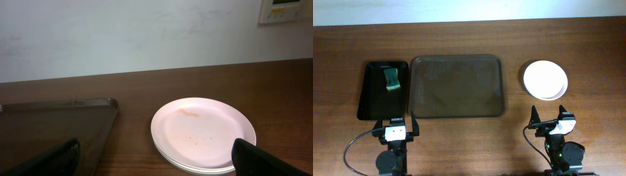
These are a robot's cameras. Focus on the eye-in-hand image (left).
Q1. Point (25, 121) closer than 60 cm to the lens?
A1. Yes

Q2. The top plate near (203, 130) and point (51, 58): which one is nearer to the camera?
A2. The top plate near (203, 130)

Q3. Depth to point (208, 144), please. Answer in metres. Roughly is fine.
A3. About 0.28 m

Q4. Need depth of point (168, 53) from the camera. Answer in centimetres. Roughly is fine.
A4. About 59 cm

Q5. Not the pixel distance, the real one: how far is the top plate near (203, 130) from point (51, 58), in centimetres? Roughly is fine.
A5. About 62 cm

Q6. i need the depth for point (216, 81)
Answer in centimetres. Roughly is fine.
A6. About 50 cm

